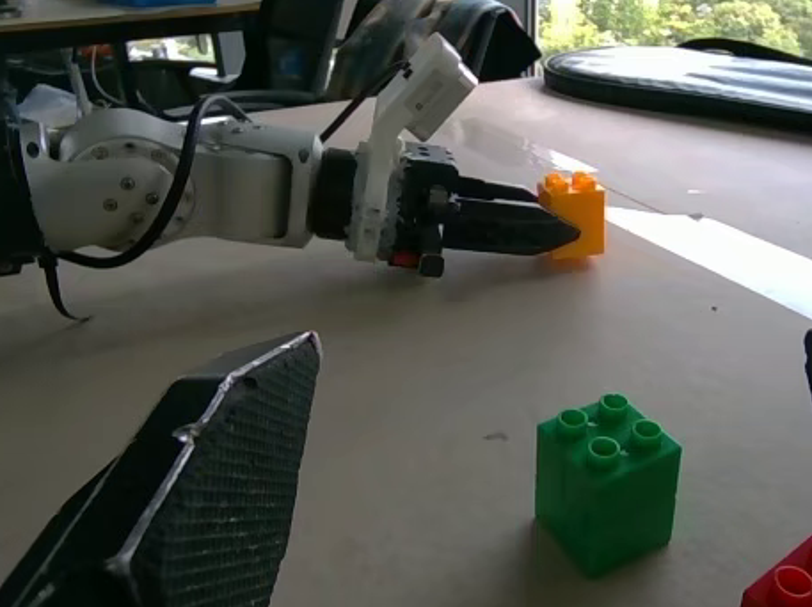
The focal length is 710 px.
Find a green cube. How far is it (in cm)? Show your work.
Location: (608, 467)
Opposite edges: (575, 409), (641, 553)
Apparent size = sqrt((641 - 575)**2 + (553 - 409)**2) = 158 px
True size ~ 4.7 cm
Distance = focal length * true size / apparent size = 710 * 4.7 / 158 = 21.1 cm
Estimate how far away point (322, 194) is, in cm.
35.5
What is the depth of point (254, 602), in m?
0.077
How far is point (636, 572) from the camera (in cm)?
20.7
